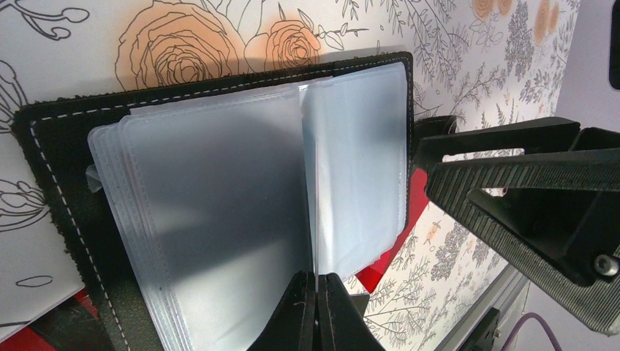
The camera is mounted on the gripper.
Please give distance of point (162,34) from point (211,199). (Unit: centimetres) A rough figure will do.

5

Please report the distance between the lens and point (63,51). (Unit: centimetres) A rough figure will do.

7

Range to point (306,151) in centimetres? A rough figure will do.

12

